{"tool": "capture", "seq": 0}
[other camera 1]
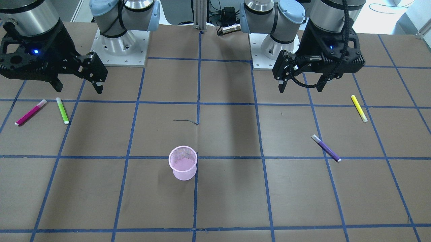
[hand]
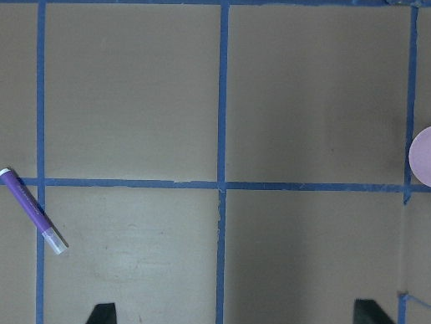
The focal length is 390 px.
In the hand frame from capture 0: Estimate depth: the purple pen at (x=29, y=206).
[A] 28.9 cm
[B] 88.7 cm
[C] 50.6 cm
C
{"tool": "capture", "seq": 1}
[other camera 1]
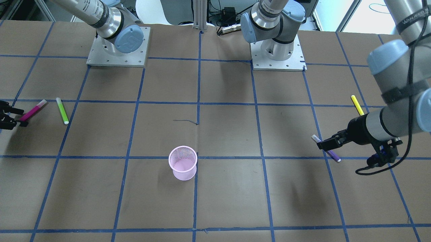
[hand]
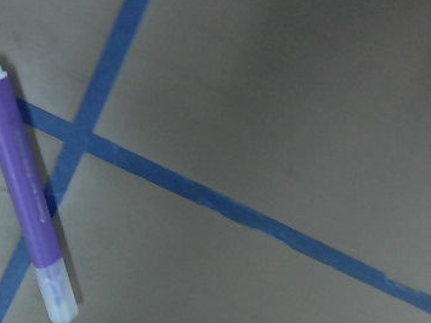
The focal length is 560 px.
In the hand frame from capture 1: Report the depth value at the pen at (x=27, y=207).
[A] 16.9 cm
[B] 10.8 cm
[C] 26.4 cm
C
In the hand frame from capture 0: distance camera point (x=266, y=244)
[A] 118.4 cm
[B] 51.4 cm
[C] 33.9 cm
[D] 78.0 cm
B
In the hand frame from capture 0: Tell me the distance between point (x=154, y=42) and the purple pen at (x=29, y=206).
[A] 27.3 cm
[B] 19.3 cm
A
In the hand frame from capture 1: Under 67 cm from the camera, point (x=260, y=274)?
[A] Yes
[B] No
A
